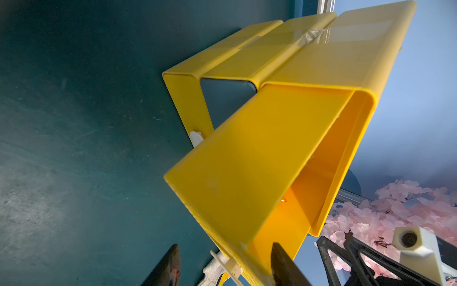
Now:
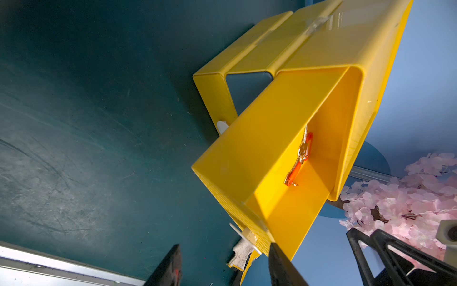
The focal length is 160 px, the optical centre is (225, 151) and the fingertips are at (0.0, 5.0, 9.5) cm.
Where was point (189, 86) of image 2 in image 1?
[157, 86]
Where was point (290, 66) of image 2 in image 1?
[278, 79]
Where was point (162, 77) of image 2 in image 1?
[118, 70]
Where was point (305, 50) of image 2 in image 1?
[297, 63]
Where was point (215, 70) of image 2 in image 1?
[188, 71]
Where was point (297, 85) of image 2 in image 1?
[290, 105]
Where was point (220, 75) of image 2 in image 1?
[193, 78]
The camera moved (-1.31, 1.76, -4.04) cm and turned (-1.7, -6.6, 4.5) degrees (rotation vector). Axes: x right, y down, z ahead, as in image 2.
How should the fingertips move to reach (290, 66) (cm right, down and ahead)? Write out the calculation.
Same point in image 1: (278, 79)
Lens distortion: small
Without the rotation = (278, 79) rotated by (1.7, 6.6, -4.5) degrees = (294, 65)
Disparity in x = 294 - 290 = 4 px, too small to triangulate
Depth by eye ≈ 15.7 cm
Right of the camera ≈ 6.4 cm
Down from the camera ≈ -7.8 cm
From the fingertips = (right, down, depth) - fingertips = (6.4, -7.8, 15.7) - (0.0, 5.0, 9.5) = (6.4, -12.8, 6.2) cm
If I closed now, would that point be between the fingertips? no
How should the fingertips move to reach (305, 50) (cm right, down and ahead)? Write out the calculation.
Same point in image 1: (297, 63)
Lens distortion: small
Without the rotation = (297, 63) rotated by (1.7, 6.6, -4.5) degrees = (314, 45)
Disparity in x = 314 - 305 = 9 px, too small to triangulate
Depth by eye ≈ 16.8 cm
Right of the camera ≈ 8.4 cm
Down from the camera ≈ -10.0 cm
From the fingertips = (right, down, depth) - fingertips = (8.4, -10.0, 16.8) - (0.0, 5.0, 9.5) = (8.4, -15.0, 7.3) cm
If I closed now, would that point be between the fingertips? no
